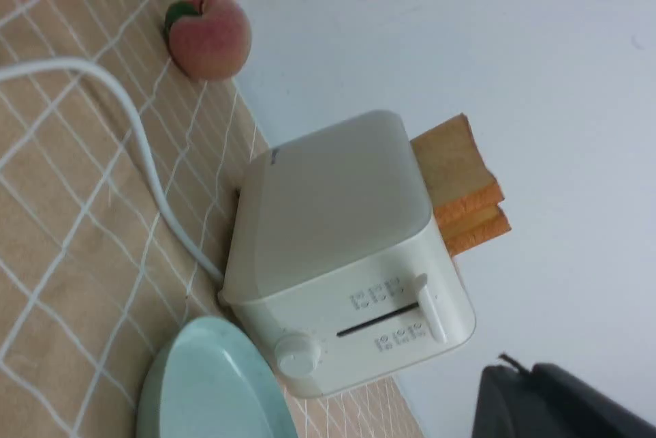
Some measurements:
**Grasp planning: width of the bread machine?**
15.9cm or so.

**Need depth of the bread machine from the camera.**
About 41.3cm from the camera.

